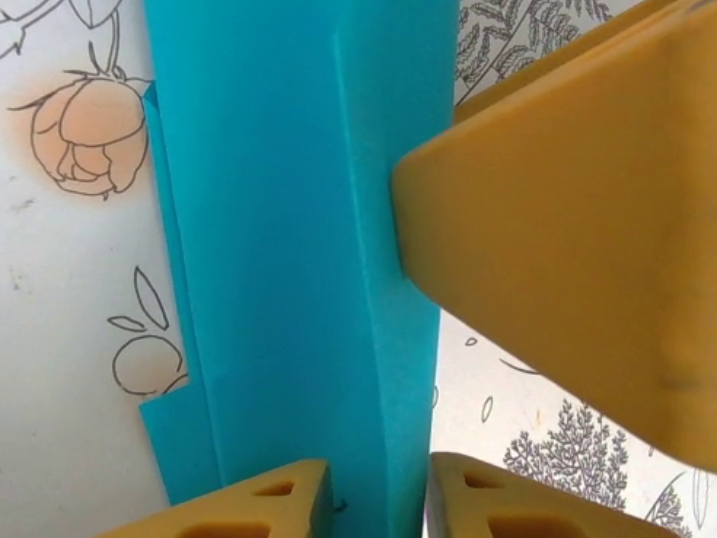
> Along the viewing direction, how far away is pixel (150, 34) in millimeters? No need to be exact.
90 mm.
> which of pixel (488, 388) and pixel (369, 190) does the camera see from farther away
Pixel (488, 388).
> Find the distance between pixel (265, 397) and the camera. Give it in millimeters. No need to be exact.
86 mm.
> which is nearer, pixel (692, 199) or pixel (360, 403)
Pixel (692, 199).
